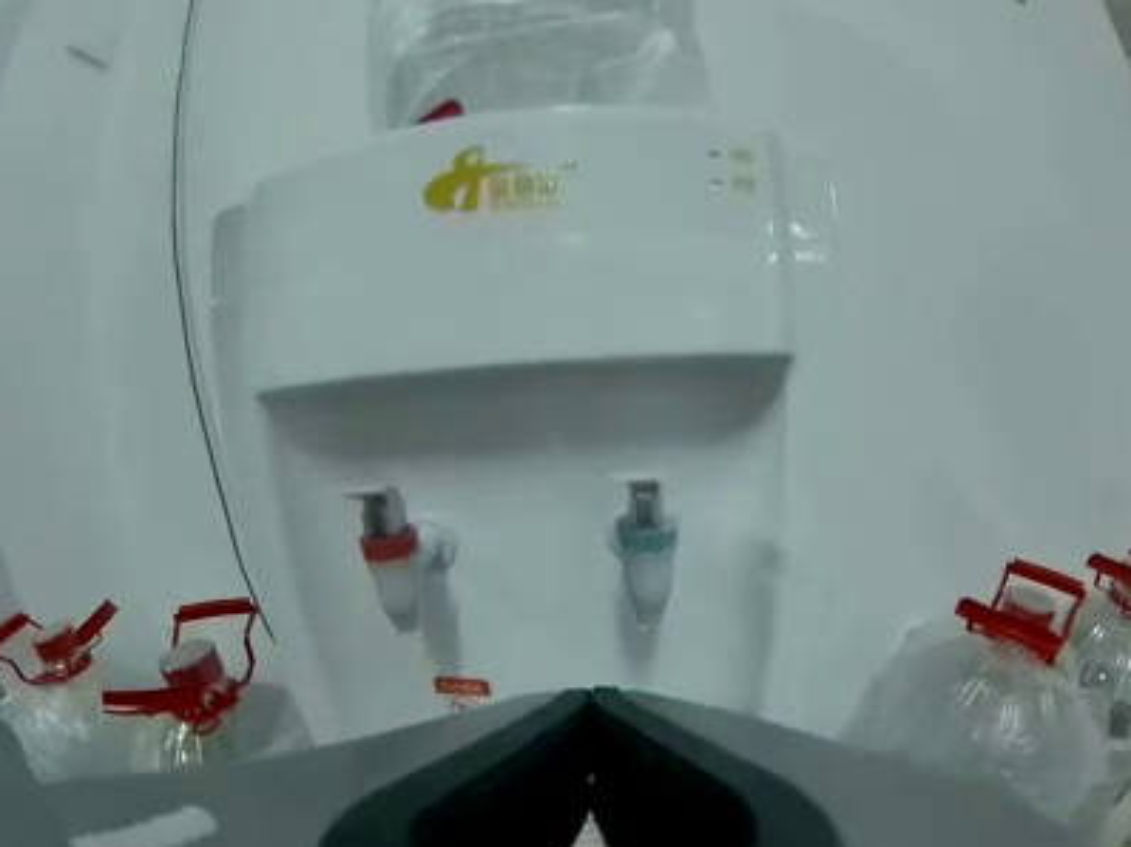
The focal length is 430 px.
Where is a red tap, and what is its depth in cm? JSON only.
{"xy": [393, 549], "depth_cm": 16.2}
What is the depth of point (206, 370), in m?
0.459
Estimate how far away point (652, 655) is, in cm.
23.0
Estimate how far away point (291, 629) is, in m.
0.206
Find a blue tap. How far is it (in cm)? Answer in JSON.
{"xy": [646, 547], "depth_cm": 15.9}
